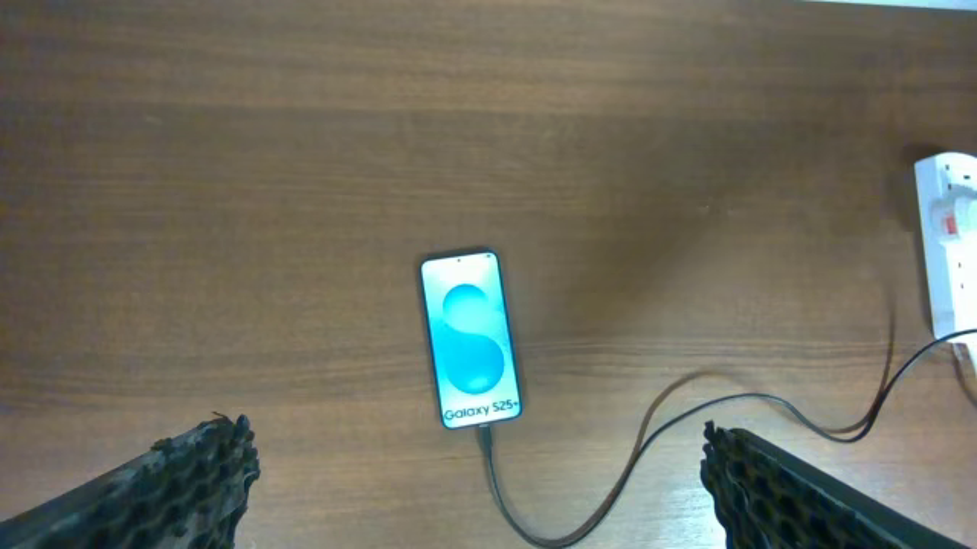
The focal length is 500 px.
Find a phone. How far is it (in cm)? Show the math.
Pixel: (473, 356)
Endpoints: (457, 253), (483, 422)
Apparent size = sqrt((483 - 457)^2 + (422 - 253)^2) = 171 px
Real size ≈ 15.9 cm
Depth = focal length * real size / apparent size = 500 * 15.9 / 171 = 46.5 cm
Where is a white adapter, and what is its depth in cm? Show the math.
Pixel: (948, 170)
Endpoints: (945, 153), (945, 334)
Apparent size = 334 - 153 = 181 px
Real size ≈ 20.0 cm
Depth = focal length * real size / apparent size = 500 * 20.0 / 181 = 55.2 cm
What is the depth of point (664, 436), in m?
0.486
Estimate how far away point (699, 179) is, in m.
0.525
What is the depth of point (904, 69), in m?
0.580
